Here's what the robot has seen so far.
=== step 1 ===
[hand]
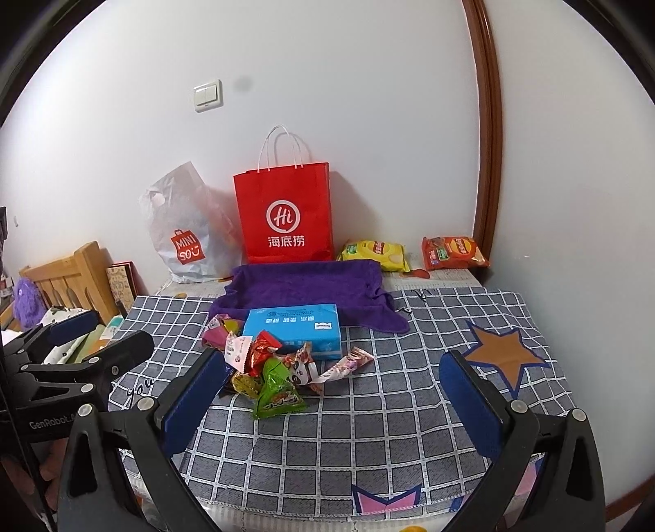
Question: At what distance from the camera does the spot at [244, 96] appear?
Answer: 52.3 centimeters.

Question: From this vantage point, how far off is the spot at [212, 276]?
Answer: Depth: 64.0 centimeters.

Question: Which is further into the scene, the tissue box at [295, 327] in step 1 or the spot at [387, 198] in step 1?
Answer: the spot at [387, 198] in step 1

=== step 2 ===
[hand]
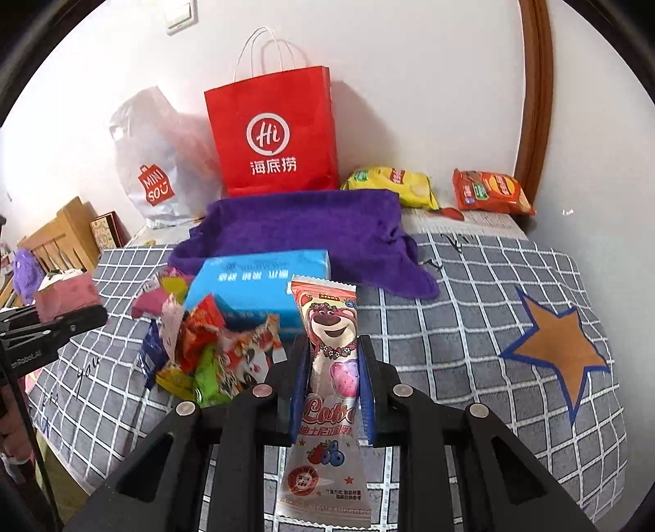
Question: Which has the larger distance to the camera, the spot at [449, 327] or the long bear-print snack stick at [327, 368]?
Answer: The spot at [449, 327] is further away.

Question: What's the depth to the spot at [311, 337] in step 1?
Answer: The depth is 36.6 centimeters.

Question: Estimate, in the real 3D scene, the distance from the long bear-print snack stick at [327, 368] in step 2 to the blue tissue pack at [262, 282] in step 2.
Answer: I'd say 15.8 centimeters.

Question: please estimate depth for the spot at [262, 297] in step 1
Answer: 55.4 centimeters or so.

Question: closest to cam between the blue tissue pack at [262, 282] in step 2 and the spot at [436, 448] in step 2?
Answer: Pretty sure it's the spot at [436, 448] in step 2.

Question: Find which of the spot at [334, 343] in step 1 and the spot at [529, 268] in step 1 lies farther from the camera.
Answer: It's the spot at [529, 268] in step 1.

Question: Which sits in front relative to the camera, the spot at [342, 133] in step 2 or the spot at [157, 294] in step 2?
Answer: The spot at [157, 294] in step 2 sits closer.

